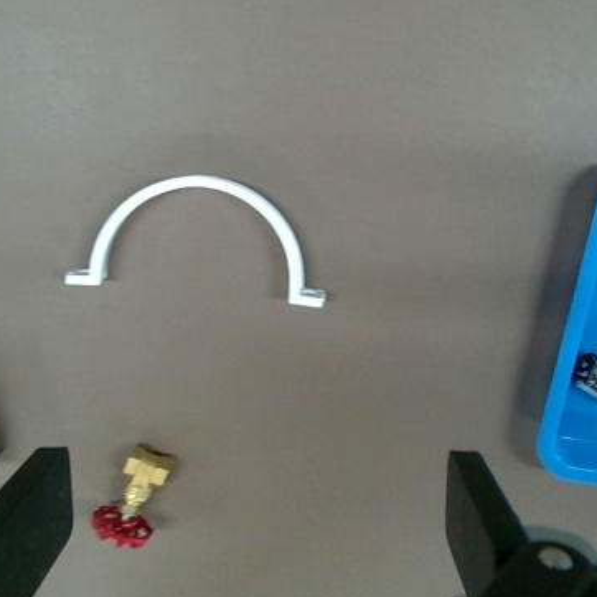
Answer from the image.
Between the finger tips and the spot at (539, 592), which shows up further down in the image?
the spot at (539, 592)
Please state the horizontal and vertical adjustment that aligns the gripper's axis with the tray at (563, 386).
right by 21.9 centimeters / down by 8.1 centimeters
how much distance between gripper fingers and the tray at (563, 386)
40.8 centimeters
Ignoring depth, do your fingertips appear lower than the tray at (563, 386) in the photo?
yes
